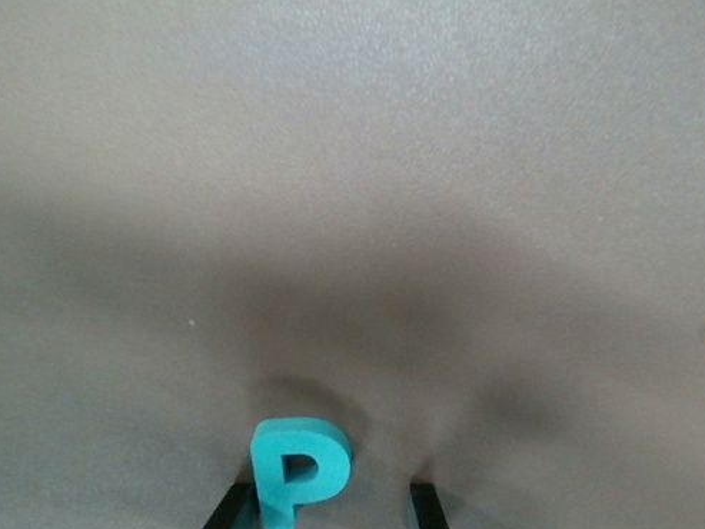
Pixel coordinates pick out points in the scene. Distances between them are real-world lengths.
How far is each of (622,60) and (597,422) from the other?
8.9cm

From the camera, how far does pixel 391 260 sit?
0.443 ft

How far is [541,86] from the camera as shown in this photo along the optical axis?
125 mm

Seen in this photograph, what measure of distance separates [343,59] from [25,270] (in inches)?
3.66

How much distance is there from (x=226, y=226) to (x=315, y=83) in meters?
0.039

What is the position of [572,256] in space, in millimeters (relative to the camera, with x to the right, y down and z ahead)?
(53, -2, 133)

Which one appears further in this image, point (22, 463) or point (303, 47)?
point (22, 463)

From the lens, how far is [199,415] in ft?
0.478

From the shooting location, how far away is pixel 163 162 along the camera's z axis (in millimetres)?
132

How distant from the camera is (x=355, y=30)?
0.124m

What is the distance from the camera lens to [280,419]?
0.144 metres

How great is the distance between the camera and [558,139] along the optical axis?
127mm

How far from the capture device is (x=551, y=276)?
5.30 inches

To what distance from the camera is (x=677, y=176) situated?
128 millimetres

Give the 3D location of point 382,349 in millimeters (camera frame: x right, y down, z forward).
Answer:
(8, 22, 140)

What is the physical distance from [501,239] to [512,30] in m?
0.046

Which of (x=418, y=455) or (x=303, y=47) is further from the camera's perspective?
(x=418, y=455)

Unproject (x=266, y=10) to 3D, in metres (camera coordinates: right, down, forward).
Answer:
(-0.019, -0.055, 0.124)

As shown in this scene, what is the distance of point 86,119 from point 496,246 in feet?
0.328

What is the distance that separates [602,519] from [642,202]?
3.49 inches
